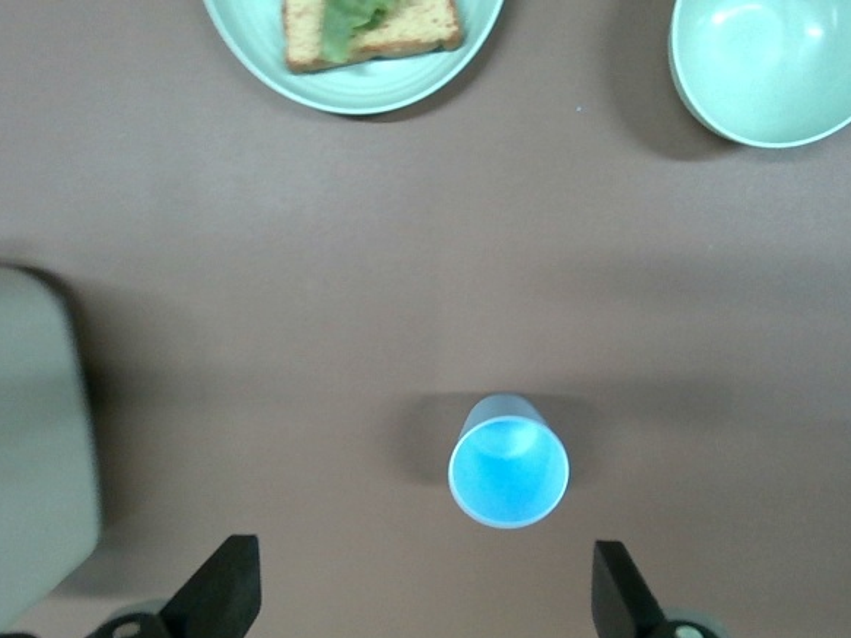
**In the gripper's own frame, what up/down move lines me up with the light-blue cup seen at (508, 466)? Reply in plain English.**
The gripper's vertical error to the light-blue cup seen at (508, 466), expressed in its own frame, is 0.047 m down.

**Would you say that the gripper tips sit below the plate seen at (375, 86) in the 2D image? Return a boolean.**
True.

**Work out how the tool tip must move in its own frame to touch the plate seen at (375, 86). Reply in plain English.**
The displacement from the fingertips to the plate seen at (375, 86) in the end-effector frame is 0.049 m to the left, 0.225 m up and 0.237 m forward.

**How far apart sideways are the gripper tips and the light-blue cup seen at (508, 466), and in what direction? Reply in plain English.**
To be in line with the light-blue cup seen at (508, 466), the fingertips should slide 0.045 m to the right.

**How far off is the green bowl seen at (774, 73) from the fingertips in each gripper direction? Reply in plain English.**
From the current fingertip position, the green bowl seen at (774, 73) is reached by moving 0.215 m to the right, 0.229 m up and 0.226 m forward.

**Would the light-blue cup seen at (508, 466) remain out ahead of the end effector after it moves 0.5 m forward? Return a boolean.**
false

